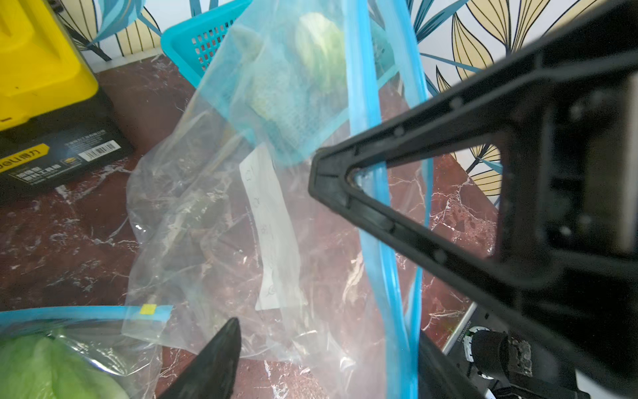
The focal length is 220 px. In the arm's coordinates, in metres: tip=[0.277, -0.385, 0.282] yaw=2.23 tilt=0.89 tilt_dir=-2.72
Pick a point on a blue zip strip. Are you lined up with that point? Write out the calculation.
Blue zip strip: pixel (78, 313)
Going straight down, the gripper lands at: (269, 304)
Gap right in the picture: about -0.201 m
Gap up in the picture: about -0.005 m
Picture right, in the arm's axes = (cos(yaw), sin(yaw)) = (cos(2.23), sin(2.23)) = (-0.612, 0.790)
Picture up, in the arm's axes = (-sin(yaw), cos(yaw)) = (-0.790, -0.612)
Move = gap right * picture right + gap up * picture up = -0.201 * (-0.612, 0.790) + (-0.005) * (-0.790, -0.612) = (0.127, -0.156) m
Target = tip + move = (0.277, -0.385) + (0.127, -0.156) = (0.404, -0.541) m
Length of the move = sqrt(0.127^2 + (-0.156)^2) = 0.201 m
Lined up (within 0.02 m)? 0.201 >= 0.02, so no
